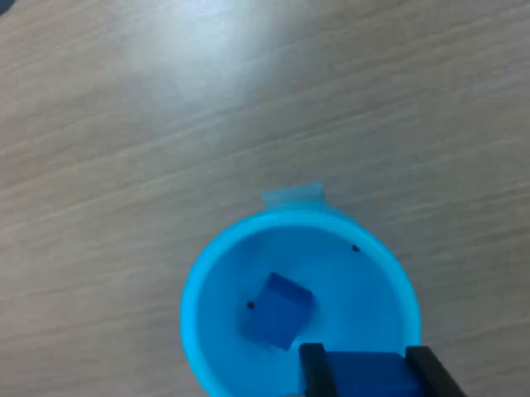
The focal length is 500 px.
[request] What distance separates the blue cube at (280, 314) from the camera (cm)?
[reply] 25.4 centimetres.
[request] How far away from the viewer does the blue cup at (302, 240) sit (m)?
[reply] 0.272 metres.
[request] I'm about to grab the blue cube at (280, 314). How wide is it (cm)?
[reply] 2.7 centimetres.
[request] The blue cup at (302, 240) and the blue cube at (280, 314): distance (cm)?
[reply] 4.2 centimetres.
